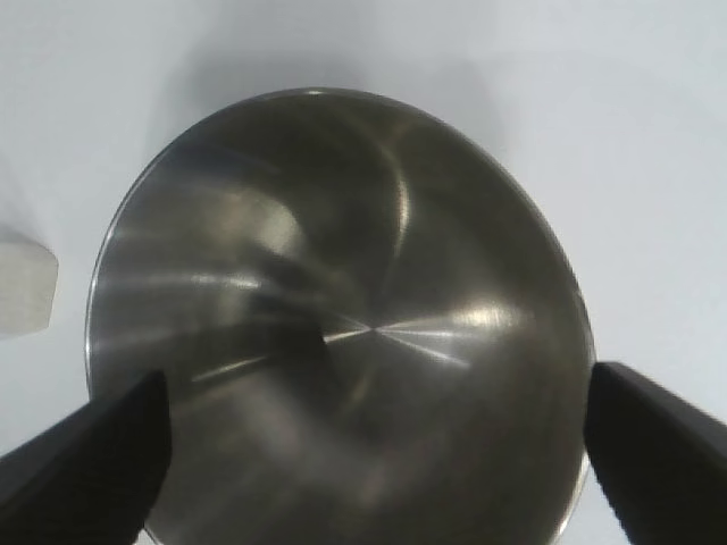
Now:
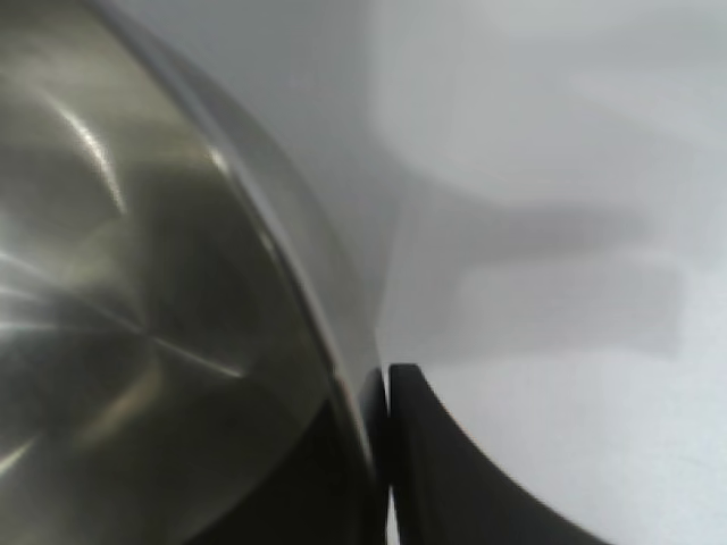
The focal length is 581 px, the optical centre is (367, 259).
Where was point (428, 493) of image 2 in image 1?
on the gripper
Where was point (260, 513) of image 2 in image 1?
on the gripper
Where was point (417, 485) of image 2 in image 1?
on the gripper
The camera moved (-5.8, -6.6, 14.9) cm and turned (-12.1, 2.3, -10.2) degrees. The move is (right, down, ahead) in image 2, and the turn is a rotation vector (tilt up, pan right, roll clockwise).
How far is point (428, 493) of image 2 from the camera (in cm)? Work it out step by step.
Same point in image 1: it moves with the camera, so can't triangulate
Estimated depth: about 7.3 cm
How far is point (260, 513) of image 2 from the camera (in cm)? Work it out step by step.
Same point in image 1: it moves with the camera, so can't triangulate
Estimated depth: about 6.9 cm
